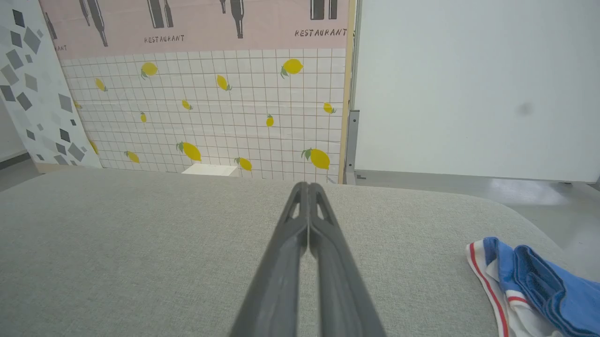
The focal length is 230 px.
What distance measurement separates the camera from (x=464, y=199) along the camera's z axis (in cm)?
42.6

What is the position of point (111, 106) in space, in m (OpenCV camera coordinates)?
(-0.863, -0.280, 1.038)

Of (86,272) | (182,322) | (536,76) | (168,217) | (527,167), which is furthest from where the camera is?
(527,167)

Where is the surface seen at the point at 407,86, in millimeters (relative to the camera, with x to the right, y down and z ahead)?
(442, -336, 956)

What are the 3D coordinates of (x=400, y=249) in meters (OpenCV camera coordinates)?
(0.128, 0.104, 0.295)

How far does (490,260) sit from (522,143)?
1.046m

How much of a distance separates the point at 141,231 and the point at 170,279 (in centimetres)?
11.6

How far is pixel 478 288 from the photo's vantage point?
0.245 meters

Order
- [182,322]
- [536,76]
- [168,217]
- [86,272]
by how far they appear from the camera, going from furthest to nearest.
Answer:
[536,76]
[168,217]
[86,272]
[182,322]

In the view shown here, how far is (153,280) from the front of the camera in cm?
25.6

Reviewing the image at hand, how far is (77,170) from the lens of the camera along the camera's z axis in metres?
0.560

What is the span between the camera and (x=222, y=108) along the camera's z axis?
949 millimetres

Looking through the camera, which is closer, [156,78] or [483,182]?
[156,78]

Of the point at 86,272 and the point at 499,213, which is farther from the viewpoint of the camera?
the point at 499,213

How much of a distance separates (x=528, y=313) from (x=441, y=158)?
98.3 centimetres

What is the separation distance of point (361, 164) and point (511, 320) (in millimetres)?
953

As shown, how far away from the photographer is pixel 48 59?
0.980 m

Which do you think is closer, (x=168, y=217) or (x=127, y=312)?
(x=127, y=312)

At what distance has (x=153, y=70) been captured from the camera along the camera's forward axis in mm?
925

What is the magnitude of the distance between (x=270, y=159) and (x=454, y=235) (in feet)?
2.567

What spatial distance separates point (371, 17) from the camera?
0.874 meters

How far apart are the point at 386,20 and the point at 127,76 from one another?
1074mm

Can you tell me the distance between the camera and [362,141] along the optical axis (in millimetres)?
1090
